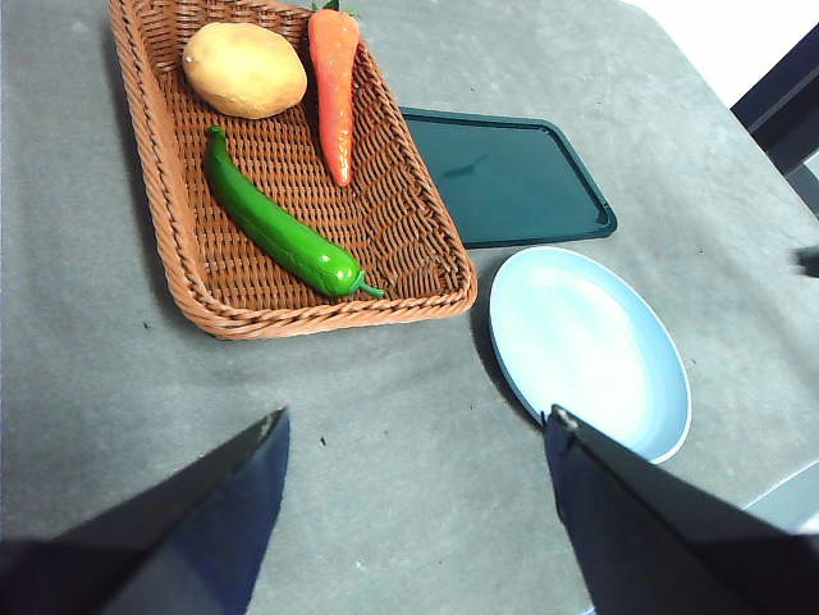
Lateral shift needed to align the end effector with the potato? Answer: 119 mm left
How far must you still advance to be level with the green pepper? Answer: about 245 mm
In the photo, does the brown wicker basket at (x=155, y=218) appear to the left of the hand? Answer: yep
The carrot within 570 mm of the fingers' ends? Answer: yep
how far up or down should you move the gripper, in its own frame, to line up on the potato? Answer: 86 mm up
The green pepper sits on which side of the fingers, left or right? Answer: left
